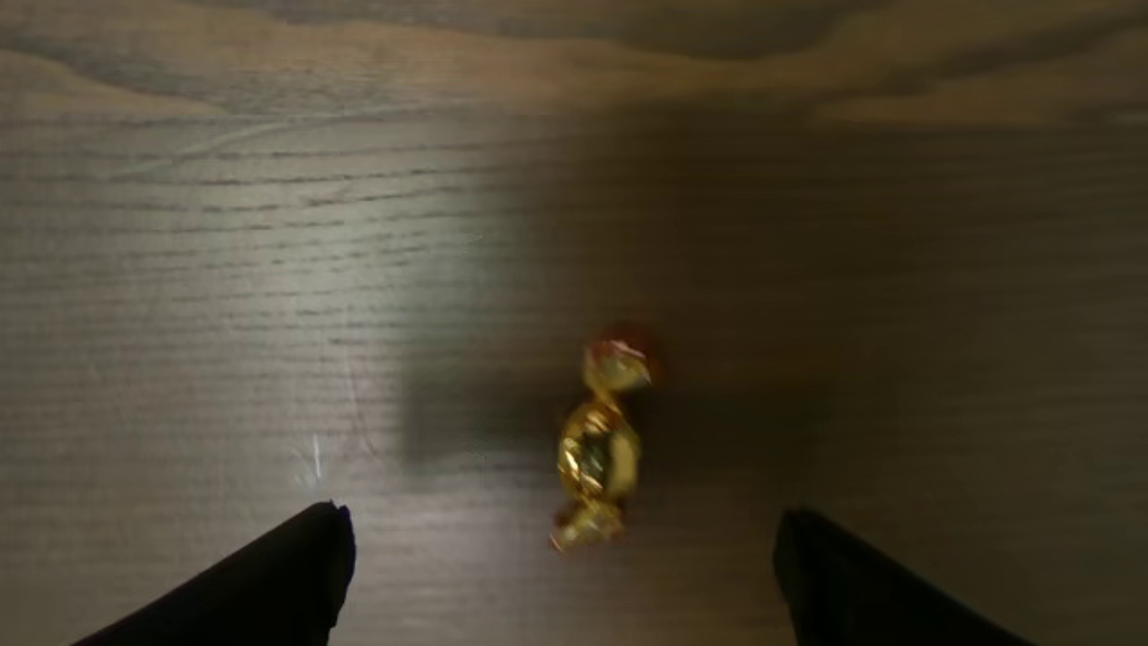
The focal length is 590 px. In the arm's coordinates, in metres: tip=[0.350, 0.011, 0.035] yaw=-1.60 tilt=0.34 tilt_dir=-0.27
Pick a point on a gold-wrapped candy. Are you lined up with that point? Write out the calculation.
Gold-wrapped candy: pixel (600, 442)
Spot straight below the gripper: (559, 422)
Error right in the image ≈ 0.009 m
Error up in the image ≈ -0.004 m
Image right, in the arm's axes = (cos(yaw), sin(yaw)) = (cos(-1.60), sin(-1.60)) = (-0.029, -1.000)
Image up, in the arm's axes = (-sin(yaw), cos(yaw)) = (1.000, -0.029)
Move = error right × image right + error up × image up = 0.009 × (-0.029, -1.000) + (-0.004) × (1.000, -0.029) = (-0.004, -0.009) m
Goal = tip + move = (0.350, 0.011) + (-0.004, -0.009) = (0.346, 0.002) m
Distance to move = √((-0.004)² + (-0.009)²) = 0.010 m
Lined up (within 0.02 m)? 0.010 < 0.02, so yes
